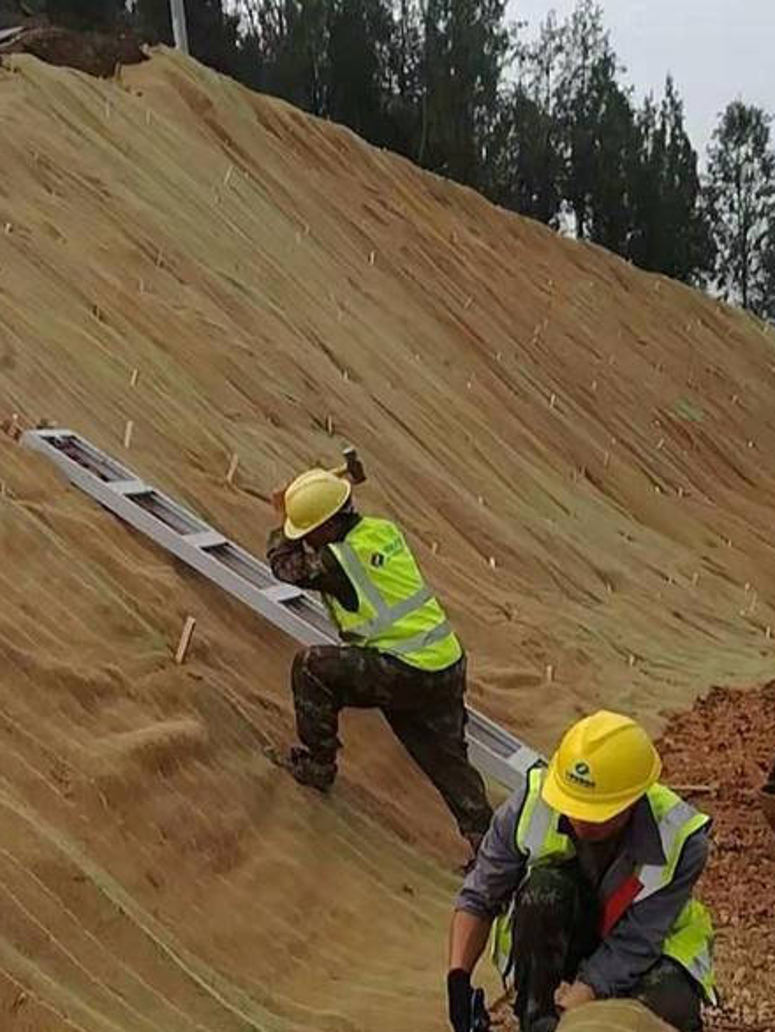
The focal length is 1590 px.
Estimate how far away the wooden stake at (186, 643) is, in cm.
694.1
